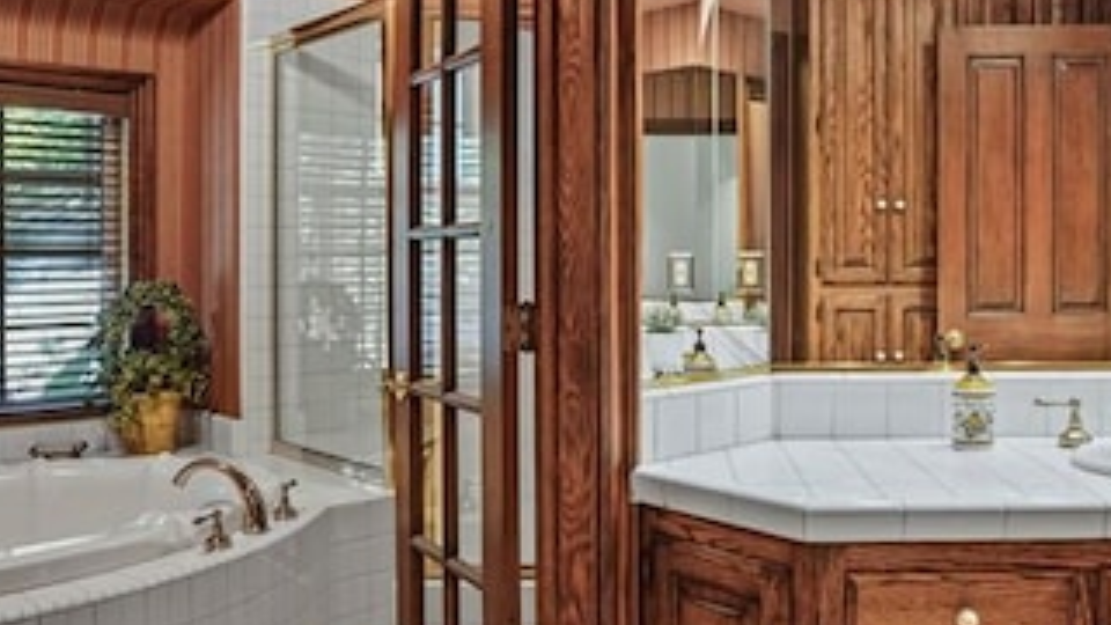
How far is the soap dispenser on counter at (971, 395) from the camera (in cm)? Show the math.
Edge pixels: (972, 344), (972, 448)
Physical size ≈ 20.6 cm
Apparent size = 448 - 344 = 104 px
Focal length ≈ 1150 px
Depth = focal length · physical size / apparent size = 1150 · 20.6 / 104 = 227.8 cm
